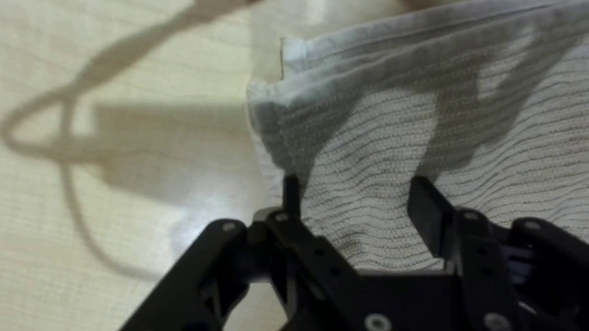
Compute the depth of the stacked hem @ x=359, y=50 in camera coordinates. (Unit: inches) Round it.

Around 6 in.

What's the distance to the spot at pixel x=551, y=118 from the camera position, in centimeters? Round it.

I'd say 17 cm.

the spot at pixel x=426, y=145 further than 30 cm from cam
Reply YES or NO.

NO

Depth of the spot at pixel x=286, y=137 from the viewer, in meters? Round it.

I'd estimate 0.15 m.

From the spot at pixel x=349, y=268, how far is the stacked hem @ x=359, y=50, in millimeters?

102 mm or so.

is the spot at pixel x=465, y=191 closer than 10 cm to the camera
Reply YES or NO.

NO

